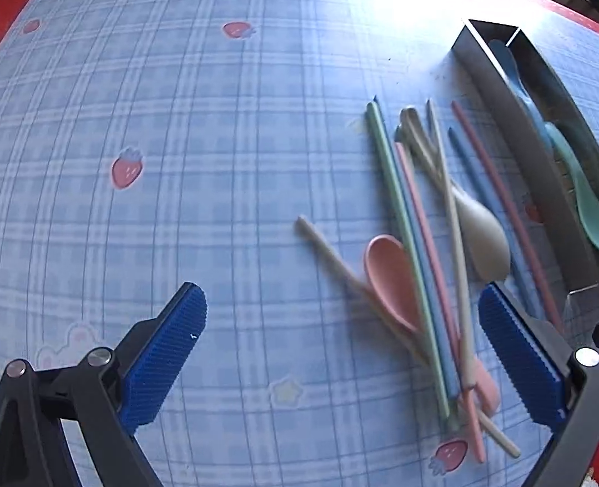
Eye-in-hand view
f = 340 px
- extra depth of point (452, 195) over point (549, 362) (cm): 16
- point (153, 70) distance from lens (cm): 24
- Euclidean point (209, 15)–point (437, 162) (cm): 25
- d(point (308, 132), point (452, 195)) (cm): 11
- point (154, 68) to point (549, 362) straight line (cm): 31
- depth to point (154, 68) (cm): 24
